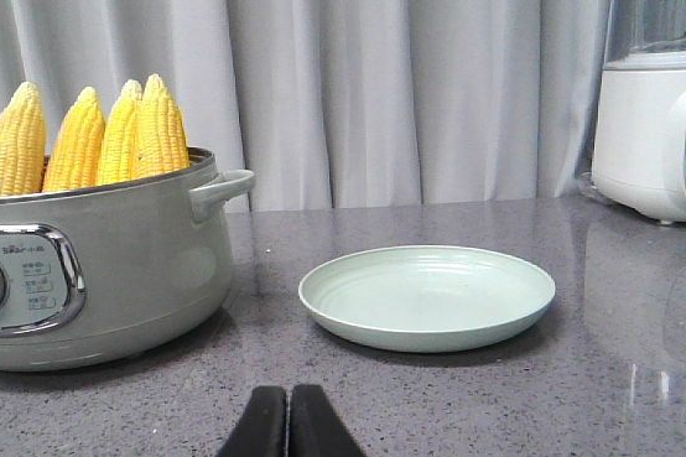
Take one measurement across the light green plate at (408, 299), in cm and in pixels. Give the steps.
Real size ~ 18.7 cm
Edge pixels: (301, 299), (551, 299)
Size in the image = 551 - 301 = 250 px
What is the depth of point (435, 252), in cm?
57.4
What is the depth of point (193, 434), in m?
0.365
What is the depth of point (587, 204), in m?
0.793
